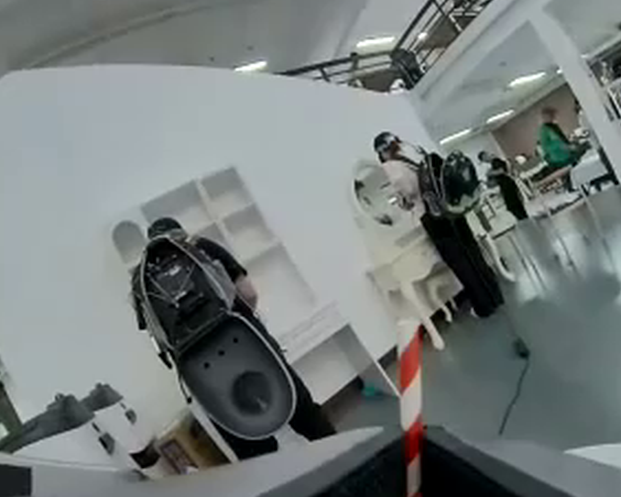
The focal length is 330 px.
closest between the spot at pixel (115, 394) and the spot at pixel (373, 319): The spot at pixel (115, 394).
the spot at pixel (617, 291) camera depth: 1.34 m.
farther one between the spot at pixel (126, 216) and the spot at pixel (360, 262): The spot at pixel (360, 262).
